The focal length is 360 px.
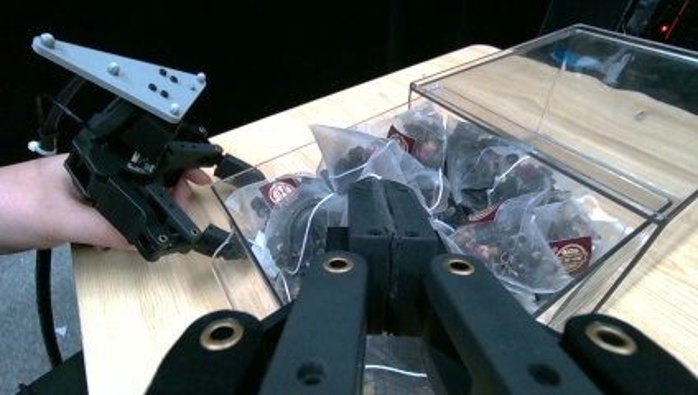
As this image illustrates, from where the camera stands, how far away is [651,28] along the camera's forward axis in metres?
1.463

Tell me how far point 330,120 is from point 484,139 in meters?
0.249

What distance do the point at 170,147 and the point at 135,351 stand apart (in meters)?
0.141

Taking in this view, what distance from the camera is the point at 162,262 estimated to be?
10.82 inches

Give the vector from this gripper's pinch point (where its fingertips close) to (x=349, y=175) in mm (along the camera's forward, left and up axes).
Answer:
(72, 8, 18)

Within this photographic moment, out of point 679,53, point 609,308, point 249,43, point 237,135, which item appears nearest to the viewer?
point 609,308

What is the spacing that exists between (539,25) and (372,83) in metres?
1.115

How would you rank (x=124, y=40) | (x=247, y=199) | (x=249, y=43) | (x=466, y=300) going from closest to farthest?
1. (x=466, y=300)
2. (x=247, y=199)
3. (x=124, y=40)
4. (x=249, y=43)

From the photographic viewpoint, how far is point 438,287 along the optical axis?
0.225 ft

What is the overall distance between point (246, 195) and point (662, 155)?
0.339m

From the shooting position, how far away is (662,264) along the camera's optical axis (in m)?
0.254

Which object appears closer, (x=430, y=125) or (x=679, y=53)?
(x=430, y=125)

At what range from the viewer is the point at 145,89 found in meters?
0.201

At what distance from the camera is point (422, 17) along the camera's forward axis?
49.75 inches

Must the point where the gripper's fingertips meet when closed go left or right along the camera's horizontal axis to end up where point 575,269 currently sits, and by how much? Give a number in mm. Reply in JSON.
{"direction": "right", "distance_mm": 92}

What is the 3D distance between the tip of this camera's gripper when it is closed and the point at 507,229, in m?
0.071

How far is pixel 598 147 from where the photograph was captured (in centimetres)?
33.8

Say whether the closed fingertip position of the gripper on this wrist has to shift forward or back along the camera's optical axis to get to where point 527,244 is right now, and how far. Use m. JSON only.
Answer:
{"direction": "forward", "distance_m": 0.037}

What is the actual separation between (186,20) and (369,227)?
101.3cm

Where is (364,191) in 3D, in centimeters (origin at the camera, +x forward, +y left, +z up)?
(11.7, -0.5, 0.2)

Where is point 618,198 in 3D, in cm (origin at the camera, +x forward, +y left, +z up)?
(15.3, -11.6, 0.0)

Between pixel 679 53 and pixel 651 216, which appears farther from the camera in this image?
pixel 679 53

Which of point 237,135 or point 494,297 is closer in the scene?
point 494,297

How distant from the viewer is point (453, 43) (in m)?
1.328

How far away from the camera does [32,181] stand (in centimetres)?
23.5

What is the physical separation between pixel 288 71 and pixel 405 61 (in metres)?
0.466

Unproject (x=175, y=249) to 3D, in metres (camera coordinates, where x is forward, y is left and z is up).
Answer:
(0.226, 0.110, -0.033)
